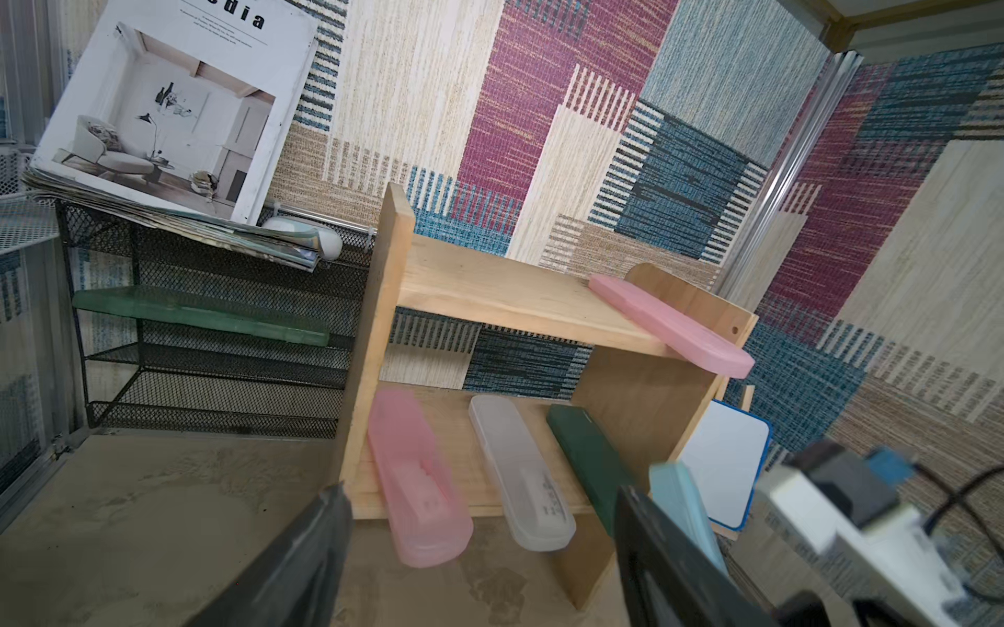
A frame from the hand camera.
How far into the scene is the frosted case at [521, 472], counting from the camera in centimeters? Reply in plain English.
The camera sees the frosted case at [521, 472] at a depth of 41.8 cm.
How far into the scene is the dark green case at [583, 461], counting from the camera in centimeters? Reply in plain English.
The camera sees the dark green case at [583, 461] at a depth of 46.8 cm.
